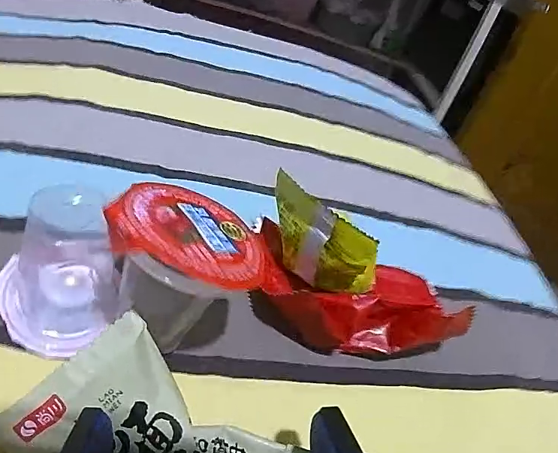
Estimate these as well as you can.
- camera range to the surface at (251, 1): 1074 millimetres
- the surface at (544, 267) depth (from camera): 1406 millimetres
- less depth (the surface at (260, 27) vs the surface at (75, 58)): the surface at (75, 58)
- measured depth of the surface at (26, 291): 136 millimetres
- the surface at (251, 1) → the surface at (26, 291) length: 1110 millimetres
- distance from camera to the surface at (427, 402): 168 millimetres
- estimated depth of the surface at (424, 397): 169 millimetres
